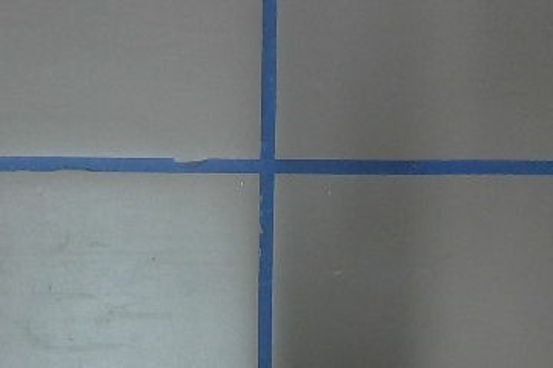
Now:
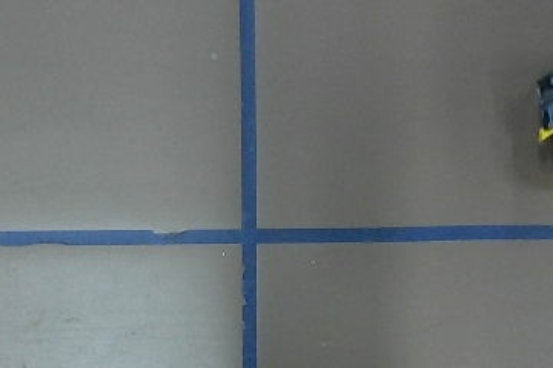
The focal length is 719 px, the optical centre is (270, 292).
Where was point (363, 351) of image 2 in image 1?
[375, 281]
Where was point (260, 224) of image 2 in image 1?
[278, 155]
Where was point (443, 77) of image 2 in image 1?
[462, 11]
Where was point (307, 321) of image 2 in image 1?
[322, 250]
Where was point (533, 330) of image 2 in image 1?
[542, 264]
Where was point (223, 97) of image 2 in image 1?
[245, 27]
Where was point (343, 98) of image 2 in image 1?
[363, 31]
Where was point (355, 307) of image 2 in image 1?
[369, 238]
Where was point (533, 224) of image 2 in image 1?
[547, 160]
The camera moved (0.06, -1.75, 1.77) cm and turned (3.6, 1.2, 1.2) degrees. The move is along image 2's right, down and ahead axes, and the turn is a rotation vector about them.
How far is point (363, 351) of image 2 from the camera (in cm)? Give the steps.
Match in image 1: (375, 281)
Lens distortion: small
With the camera's turn undone = (375, 281) rotated by (-3.6, -1.2, -1.2) degrees = (360, 324)
Disparity in y = 324 - 351 = -27 px
Pixels from centre = 324 - 292 = 32 px
Depth = (focal length × move down - pixels from centre × move ahead) / disparity = (719 × (-1.75) - 32 × 1.77) / (-27) = (-1258.25 - 56.64) / (-27) = -1314.89 / (-27) = 48.7 cm
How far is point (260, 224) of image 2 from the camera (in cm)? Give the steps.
Match in image 1: (278, 155)
Lens distortion: small
With the camera's turn undone = (278, 155) rotated by (-3.6, -1.2, -1.2) degrees = (261, 201)
Disparity in y = 201 - 224 = -23 px
Pixels from centre = 201 - 292 = -91 px
Depth = (focal length × move down - pixels from centre × move ahead) / disparity = (719 × (-1.75) - (-91) × 1.77) / (-23) = (-1258.25 - (-161.07)) / (-23) = -1097.18 / (-23) = 47.7 cm
